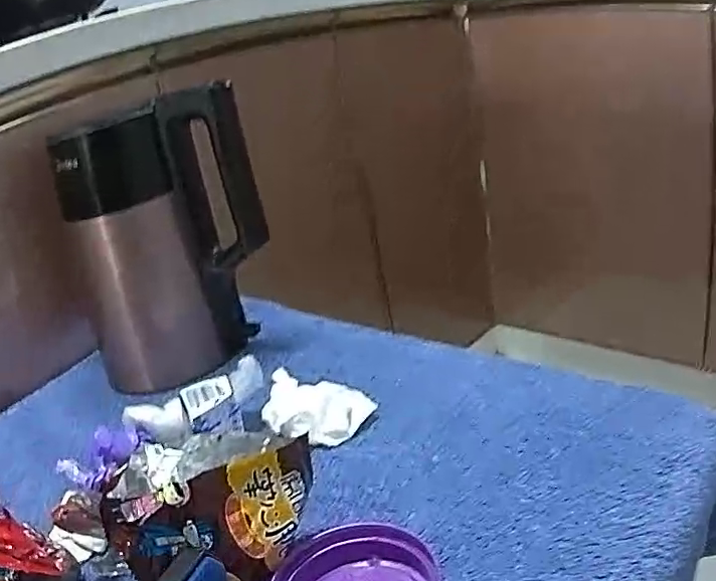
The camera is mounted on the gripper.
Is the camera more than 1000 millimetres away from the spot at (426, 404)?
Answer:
no
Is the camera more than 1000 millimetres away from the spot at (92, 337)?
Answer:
no
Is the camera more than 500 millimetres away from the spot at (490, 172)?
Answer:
yes
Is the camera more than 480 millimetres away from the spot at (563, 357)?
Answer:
yes
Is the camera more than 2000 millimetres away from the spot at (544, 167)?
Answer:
no
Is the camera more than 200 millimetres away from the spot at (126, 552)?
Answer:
yes
